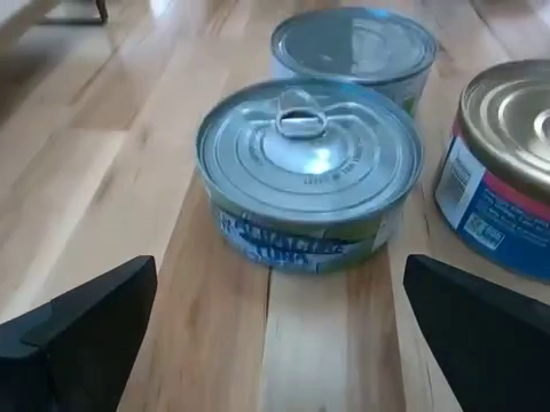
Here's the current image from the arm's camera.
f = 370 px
How do I get the green-label tuna tin at 308,147 to the location of the lid at 537,107? Answer in camera directions: left/right, up/down, forward/back.
(a) left: 8 cm, then up: 1 cm, then back: 0 cm
(b) right: 8 cm, then up: 1 cm, then back: 0 cm
b

Would the robot find the green-label tuna tin at 308,147 too wide for its fingers, which open to 4.3 cm?
(a) Yes
(b) No
a

